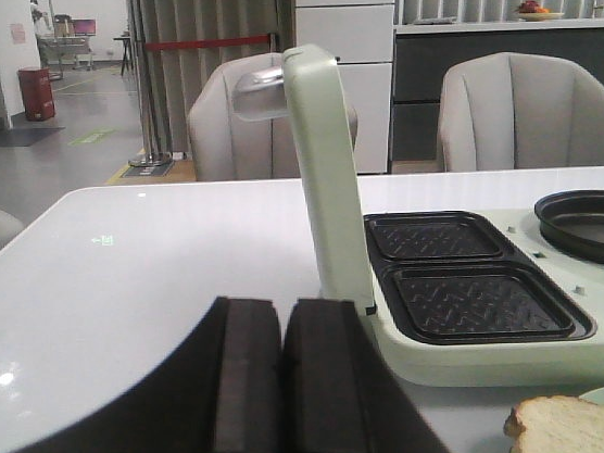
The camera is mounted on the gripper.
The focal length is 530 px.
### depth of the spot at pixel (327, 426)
76 millimeters

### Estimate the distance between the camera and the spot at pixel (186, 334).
485 millimeters

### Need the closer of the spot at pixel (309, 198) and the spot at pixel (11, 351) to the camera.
the spot at pixel (309, 198)

